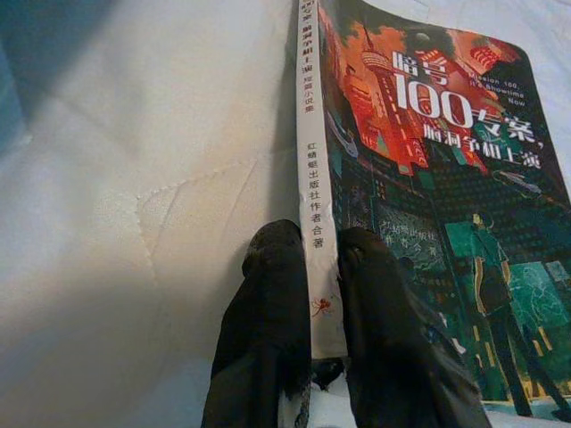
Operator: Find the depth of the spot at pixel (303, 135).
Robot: 11.8 cm
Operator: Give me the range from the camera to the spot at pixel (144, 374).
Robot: 9.5 cm
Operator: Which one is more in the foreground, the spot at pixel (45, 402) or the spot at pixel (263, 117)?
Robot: the spot at pixel (45, 402)
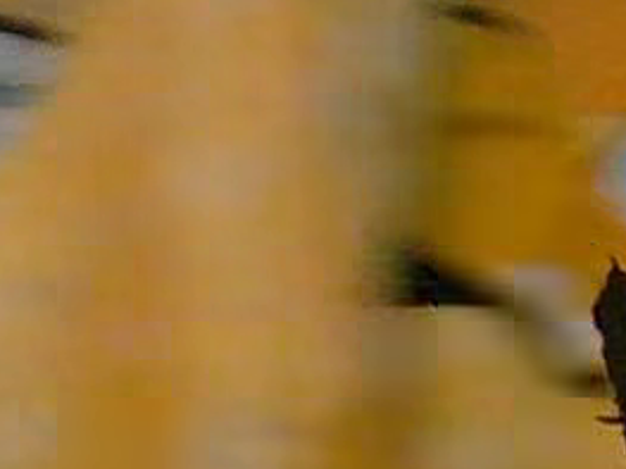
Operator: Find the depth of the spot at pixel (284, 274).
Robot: 19.2 cm
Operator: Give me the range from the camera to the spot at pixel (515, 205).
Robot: 21.7 cm
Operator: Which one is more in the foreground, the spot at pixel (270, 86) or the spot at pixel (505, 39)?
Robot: the spot at pixel (270, 86)
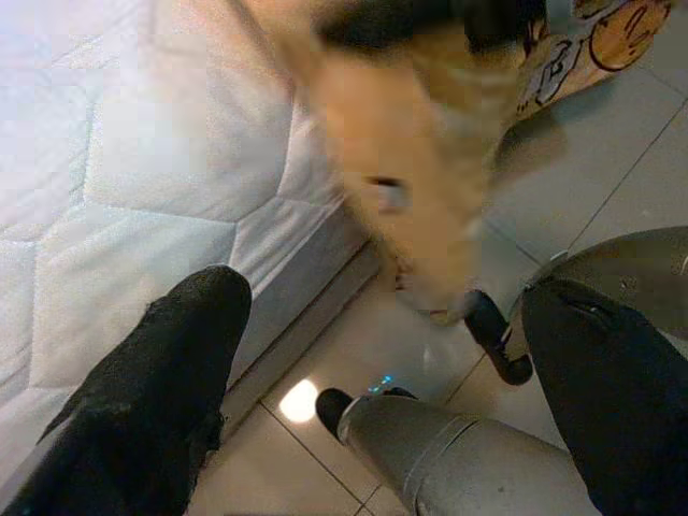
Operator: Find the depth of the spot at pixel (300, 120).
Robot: 29.8 cm
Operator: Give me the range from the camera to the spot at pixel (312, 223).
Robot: 34.3 cm
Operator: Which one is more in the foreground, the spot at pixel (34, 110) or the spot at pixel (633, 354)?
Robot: the spot at pixel (633, 354)
